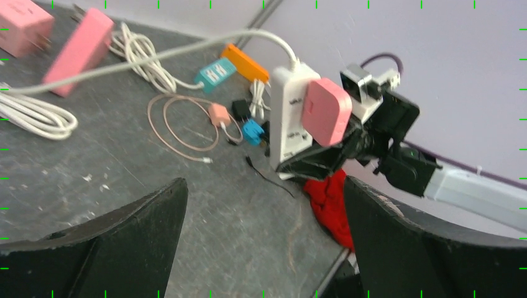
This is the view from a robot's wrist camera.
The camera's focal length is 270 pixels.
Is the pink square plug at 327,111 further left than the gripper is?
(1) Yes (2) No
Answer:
2
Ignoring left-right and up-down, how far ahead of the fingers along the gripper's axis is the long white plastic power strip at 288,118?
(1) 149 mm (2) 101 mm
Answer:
1
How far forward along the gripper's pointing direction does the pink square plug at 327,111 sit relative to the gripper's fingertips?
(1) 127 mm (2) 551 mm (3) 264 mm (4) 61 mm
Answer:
1
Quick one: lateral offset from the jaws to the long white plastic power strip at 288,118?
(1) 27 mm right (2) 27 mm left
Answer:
1
